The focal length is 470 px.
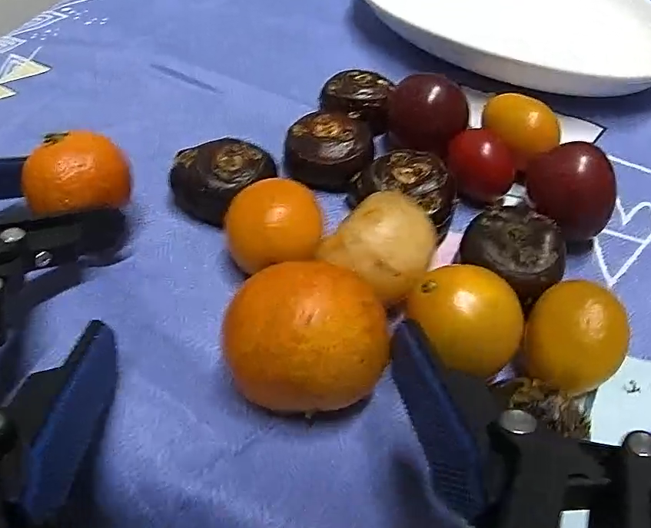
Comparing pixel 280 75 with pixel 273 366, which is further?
pixel 280 75

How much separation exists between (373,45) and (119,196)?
205mm

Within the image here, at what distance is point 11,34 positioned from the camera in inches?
13.42

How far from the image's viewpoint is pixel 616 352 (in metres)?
0.124

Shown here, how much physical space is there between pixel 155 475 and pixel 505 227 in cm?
13.8

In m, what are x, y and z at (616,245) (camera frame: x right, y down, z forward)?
(0.129, -0.004, 0.181)

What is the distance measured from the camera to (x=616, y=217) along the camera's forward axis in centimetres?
19.1

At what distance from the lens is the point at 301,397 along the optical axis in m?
0.114

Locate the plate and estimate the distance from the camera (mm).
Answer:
(520,15), 311 mm

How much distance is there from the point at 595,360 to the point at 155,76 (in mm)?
286

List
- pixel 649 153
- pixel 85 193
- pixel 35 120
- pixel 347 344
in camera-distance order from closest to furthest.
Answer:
1. pixel 347 344
2. pixel 85 193
3. pixel 649 153
4. pixel 35 120

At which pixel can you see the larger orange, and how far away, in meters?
(303,335), 0.111 meters

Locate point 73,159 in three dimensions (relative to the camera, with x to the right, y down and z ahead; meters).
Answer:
(-0.091, -0.037, 0.151)

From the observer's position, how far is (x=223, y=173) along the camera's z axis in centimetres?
18.5

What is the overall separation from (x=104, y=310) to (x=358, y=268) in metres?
0.094

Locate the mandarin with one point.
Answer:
[74,171]

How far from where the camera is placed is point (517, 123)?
7.53 inches

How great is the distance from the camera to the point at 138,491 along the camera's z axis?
10.7 cm

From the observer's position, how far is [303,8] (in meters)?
0.335
